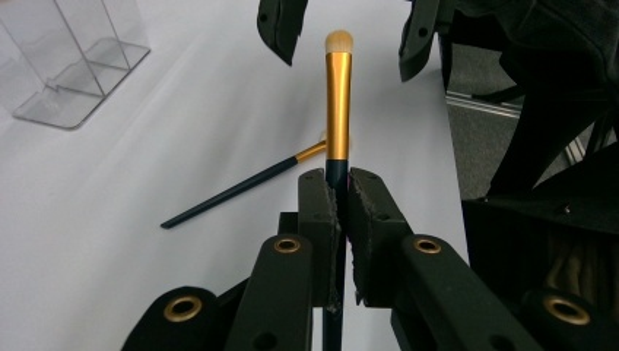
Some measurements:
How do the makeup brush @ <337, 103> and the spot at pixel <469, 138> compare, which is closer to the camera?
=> the makeup brush @ <337, 103>
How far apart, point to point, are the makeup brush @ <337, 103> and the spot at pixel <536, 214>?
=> 336 millimetres
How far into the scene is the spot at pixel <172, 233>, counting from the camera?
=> 213 millimetres
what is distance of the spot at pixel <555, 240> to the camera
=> 325 millimetres
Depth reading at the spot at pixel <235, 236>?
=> 216 millimetres
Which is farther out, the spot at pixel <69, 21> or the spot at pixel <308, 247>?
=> the spot at pixel <69, 21>
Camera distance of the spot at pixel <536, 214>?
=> 330 millimetres
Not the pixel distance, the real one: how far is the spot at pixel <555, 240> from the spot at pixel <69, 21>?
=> 475 millimetres
